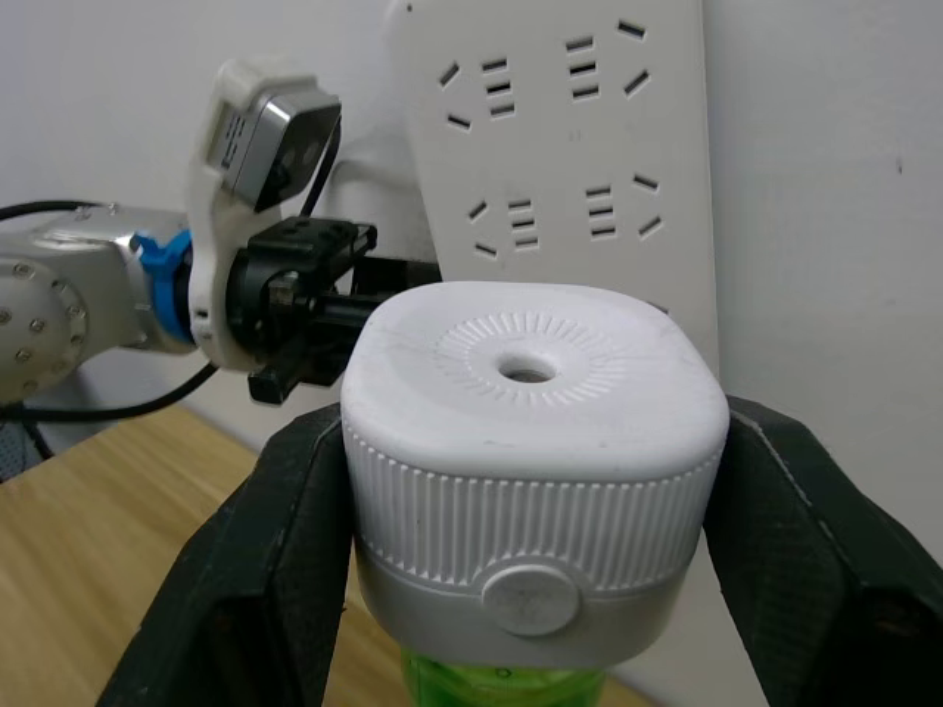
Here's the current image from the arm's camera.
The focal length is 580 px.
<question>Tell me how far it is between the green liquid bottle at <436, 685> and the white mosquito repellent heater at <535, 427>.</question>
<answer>2.1 inches</answer>
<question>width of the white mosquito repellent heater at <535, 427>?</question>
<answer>1.9 inches</answer>
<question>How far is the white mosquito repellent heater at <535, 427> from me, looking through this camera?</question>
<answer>2.8 inches</answer>
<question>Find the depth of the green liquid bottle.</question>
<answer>3.8 inches</answer>
